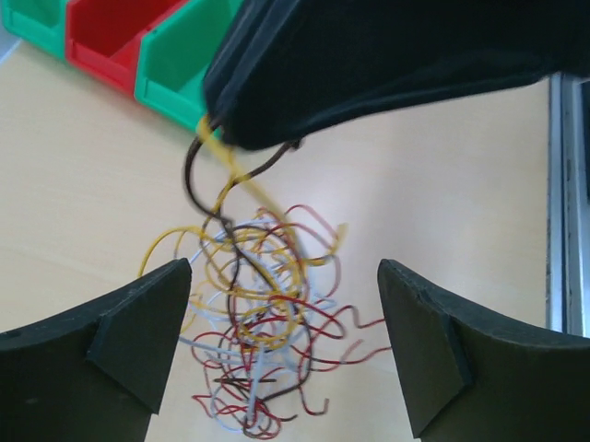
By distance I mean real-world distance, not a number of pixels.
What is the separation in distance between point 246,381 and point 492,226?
280 millimetres

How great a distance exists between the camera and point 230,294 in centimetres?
32.9

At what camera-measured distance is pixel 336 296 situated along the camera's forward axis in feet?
1.095

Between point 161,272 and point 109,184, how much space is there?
31.6cm

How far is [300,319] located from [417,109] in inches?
11.42

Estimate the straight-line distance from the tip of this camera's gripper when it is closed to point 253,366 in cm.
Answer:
19.0

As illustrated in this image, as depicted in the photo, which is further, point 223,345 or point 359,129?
point 359,129

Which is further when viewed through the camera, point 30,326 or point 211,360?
point 211,360

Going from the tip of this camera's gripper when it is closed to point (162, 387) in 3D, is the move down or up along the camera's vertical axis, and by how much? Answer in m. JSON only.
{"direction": "down", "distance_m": 0.038}

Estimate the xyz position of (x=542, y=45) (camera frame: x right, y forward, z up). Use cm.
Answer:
(5.9, 8.6, 4.3)

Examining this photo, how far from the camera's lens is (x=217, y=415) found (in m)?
0.291

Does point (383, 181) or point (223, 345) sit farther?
point (383, 181)

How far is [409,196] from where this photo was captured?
0.380 metres

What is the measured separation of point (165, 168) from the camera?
0.400 metres

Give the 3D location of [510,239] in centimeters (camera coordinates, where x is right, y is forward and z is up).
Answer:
(21.1, 35.5, -1.3)

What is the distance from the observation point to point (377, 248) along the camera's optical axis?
1.162ft

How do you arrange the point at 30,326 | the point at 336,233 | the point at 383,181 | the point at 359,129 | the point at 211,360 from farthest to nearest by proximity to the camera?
the point at 359,129 > the point at 383,181 > the point at 336,233 > the point at 211,360 > the point at 30,326

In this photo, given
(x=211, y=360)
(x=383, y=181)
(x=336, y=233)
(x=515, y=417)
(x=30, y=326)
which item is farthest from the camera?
(x=383, y=181)

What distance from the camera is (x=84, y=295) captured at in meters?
0.337

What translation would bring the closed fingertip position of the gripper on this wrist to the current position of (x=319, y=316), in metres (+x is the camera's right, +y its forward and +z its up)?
(0.026, 0.176, -0.065)

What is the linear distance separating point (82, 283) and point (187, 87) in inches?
10.18

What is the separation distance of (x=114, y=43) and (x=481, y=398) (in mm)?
563

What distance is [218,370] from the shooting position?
1.005 ft

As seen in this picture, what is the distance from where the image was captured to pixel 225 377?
0.994 feet

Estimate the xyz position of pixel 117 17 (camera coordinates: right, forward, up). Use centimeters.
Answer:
(-23.2, 46.0, 27.0)

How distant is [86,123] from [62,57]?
9.4cm

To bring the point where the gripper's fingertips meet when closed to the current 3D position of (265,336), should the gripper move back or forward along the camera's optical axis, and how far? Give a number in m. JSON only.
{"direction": "forward", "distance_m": 0.165}
